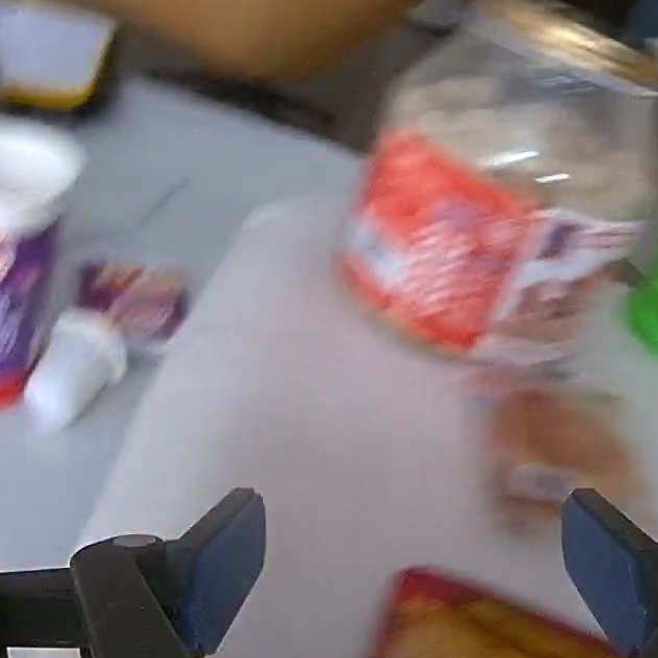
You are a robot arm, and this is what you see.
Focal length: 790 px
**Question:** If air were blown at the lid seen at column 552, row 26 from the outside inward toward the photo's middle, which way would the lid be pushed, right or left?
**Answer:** left

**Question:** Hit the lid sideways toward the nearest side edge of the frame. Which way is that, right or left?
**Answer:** right

